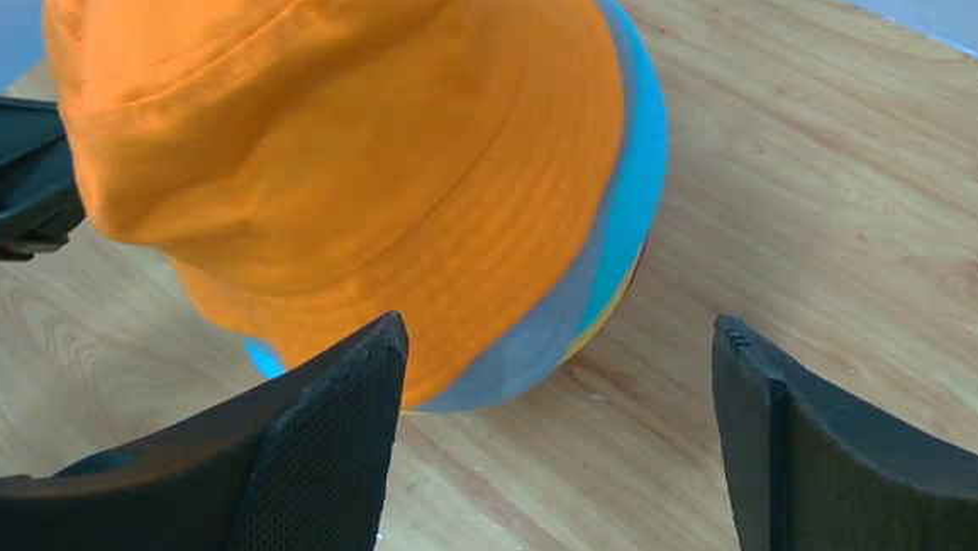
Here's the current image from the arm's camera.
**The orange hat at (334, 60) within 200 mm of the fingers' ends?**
Yep

